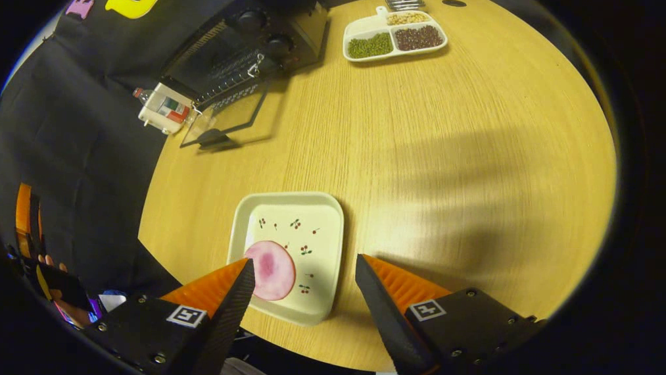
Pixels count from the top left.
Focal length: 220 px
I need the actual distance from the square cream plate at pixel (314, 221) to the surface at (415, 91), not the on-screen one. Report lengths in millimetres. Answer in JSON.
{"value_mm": 206}
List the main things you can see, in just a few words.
Table, cream tray, pink disc, toaster oven, divided dish, gripper fingers
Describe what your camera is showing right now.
Two orange-tipped gripper fingers reach over a wooden table holding a cream tray with a round pink item on it, with a dark toaster oven and a divided dish of beans or grains farther back.
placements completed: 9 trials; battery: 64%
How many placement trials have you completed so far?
I have completed 9 placement trials.
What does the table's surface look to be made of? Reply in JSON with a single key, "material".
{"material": "wood"}
